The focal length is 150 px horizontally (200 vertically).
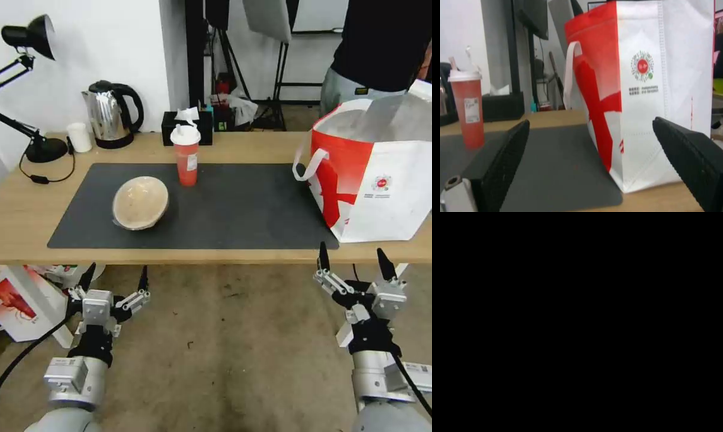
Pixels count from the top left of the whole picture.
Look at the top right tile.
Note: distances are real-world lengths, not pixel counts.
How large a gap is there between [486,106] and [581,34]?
0.633m

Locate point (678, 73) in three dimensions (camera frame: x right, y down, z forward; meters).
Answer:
(0.184, -0.046, 0.290)

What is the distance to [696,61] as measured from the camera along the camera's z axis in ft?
0.958

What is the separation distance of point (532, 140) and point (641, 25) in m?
0.445

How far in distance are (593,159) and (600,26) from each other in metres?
0.252

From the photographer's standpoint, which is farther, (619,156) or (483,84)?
(483,84)

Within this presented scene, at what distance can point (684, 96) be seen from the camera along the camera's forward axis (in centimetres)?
29.1

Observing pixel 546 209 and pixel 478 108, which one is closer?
pixel 546 209

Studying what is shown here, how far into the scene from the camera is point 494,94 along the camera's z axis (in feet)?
2.593

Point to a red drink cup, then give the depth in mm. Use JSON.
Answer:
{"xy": [468, 110], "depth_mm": 472}

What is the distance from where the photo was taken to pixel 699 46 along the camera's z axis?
29.2 cm

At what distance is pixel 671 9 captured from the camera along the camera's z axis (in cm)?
28.7

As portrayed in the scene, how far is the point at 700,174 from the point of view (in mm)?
79

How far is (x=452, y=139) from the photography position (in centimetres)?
57.8

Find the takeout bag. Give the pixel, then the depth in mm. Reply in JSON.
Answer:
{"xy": [647, 88], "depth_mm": 284}

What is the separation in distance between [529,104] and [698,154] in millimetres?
1368

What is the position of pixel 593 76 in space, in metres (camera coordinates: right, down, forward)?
(0.025, -0.045, 0.319)

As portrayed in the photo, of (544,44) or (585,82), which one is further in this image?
(544,44)

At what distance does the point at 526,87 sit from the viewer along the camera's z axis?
1290mm
